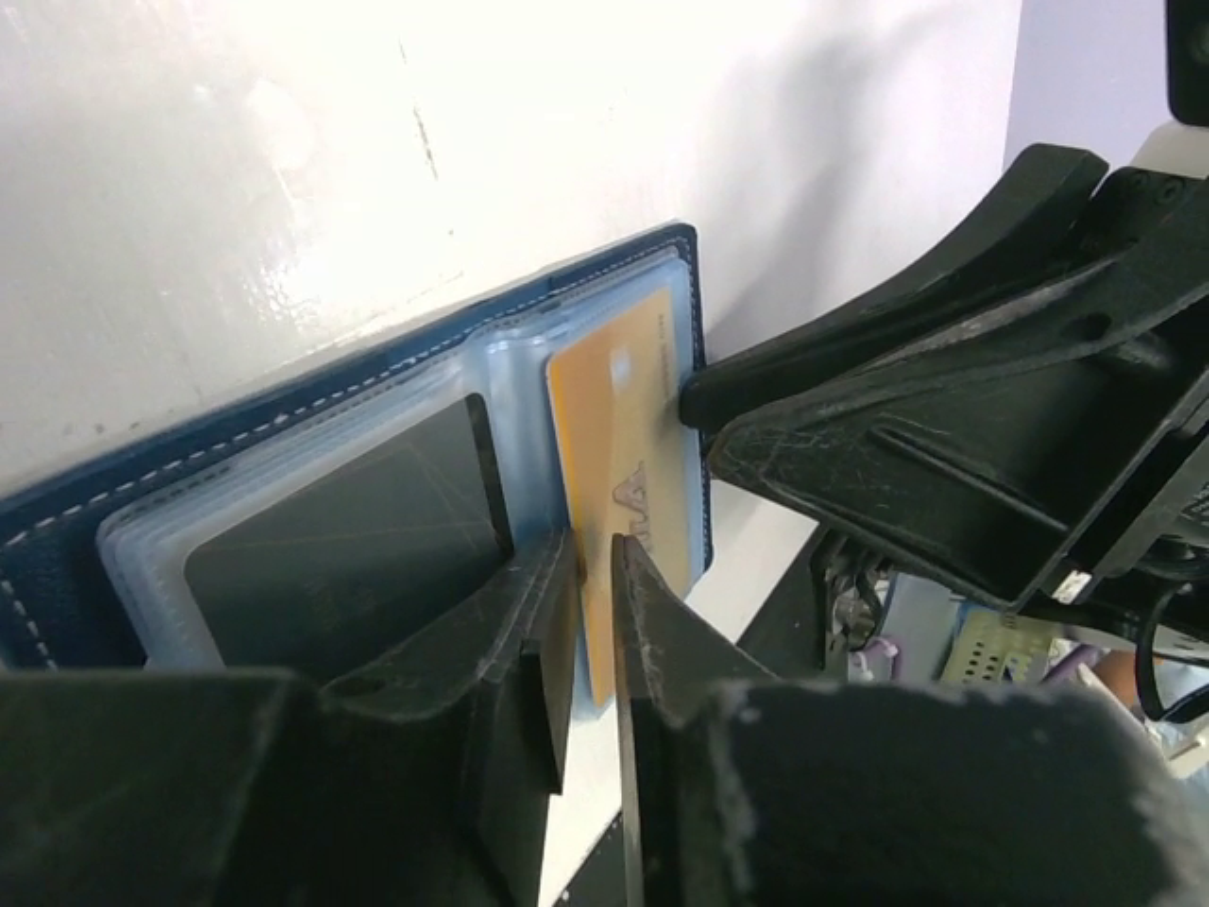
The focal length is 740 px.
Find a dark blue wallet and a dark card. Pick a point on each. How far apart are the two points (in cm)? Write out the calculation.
Dark blue wallet: at (65, 618), depth ≈ 8.8 cm
Dark card: at (342, 567), depth ≈ 11.5 cm
Gap across the image ≈ 2.4 cm
Depth gap = 11.5 − 8.8 = 2.7 cm
Total distance = √(gap across the image² + depth gap²) = √(2.4² + 2.7²) = 3.6 cm
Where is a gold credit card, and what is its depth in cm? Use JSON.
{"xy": [614, 386], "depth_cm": 16.0}
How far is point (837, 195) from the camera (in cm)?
26.8
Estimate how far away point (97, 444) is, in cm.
8.8
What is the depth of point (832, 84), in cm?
24.6
